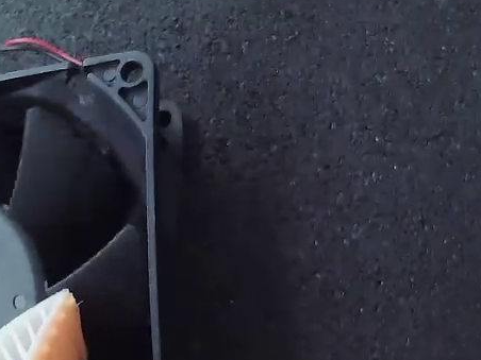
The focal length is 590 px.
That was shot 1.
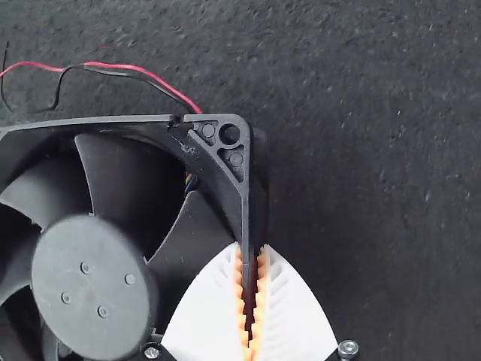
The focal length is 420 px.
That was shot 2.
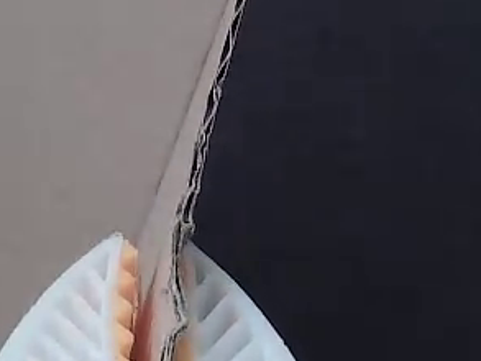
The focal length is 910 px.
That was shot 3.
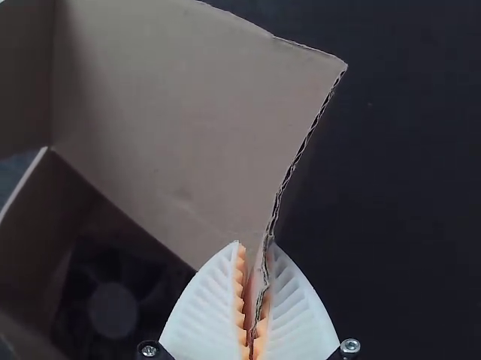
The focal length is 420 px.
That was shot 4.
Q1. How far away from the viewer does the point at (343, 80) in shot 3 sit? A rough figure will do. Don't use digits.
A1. thirteen inches

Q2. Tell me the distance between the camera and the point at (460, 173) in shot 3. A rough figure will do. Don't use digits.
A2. twelve inches

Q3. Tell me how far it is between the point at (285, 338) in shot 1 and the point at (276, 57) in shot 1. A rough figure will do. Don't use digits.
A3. three inches

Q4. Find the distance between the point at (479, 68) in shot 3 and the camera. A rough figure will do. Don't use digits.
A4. thirteen inches

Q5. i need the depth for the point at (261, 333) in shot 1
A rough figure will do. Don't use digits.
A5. six inches

